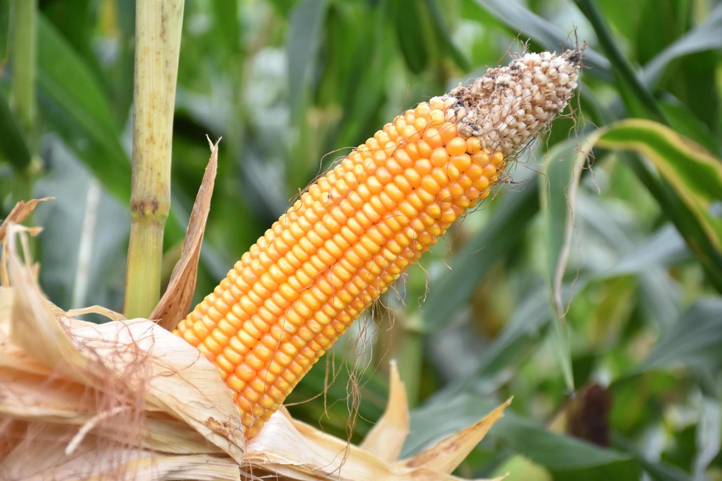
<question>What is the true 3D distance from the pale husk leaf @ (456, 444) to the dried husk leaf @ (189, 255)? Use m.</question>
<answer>Roughly 0.141 meters.</answer>
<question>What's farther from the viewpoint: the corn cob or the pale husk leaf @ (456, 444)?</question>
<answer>The pale husk leaf is the farther one.</answer>
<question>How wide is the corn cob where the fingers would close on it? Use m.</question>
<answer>My estimate is 0.047 meters.</answer>
